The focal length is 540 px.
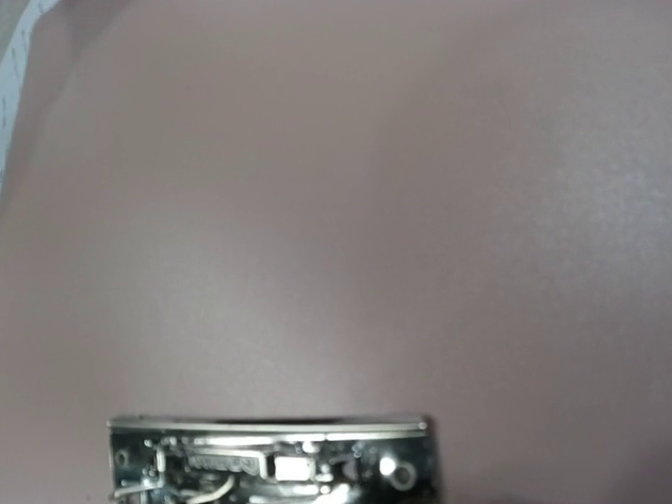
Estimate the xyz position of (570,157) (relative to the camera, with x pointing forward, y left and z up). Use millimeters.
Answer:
(109, -50, 20)

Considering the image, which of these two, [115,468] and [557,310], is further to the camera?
[115,468]

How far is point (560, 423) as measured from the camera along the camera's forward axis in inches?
3.86

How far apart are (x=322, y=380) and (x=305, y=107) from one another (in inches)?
3.17

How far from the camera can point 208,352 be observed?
163 mm

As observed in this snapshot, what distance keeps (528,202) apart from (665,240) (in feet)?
0.102

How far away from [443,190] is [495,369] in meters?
0.044

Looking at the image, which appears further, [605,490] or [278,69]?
[278,69]

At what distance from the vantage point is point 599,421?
0.308ft

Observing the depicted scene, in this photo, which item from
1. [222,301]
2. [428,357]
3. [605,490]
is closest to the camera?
[605,490]

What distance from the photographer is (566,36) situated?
112mm

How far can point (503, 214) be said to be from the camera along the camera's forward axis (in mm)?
120

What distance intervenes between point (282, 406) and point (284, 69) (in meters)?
0.104

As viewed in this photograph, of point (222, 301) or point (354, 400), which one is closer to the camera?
point (354, 400)

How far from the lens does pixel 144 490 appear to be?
16.1 centimetres

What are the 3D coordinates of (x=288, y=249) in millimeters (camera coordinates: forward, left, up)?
(154, 14, 1)

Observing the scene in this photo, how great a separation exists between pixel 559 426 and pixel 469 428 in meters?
0.023

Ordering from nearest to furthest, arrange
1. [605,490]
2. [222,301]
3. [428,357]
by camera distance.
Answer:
[605,490], [428,357], [222,301]

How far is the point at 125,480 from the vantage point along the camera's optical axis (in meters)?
0.167

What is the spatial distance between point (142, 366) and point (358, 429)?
89mm

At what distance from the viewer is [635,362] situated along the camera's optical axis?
0.093 meters

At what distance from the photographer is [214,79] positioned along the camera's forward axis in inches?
7.56

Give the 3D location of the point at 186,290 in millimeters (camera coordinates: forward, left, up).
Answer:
(176, 49, -13)
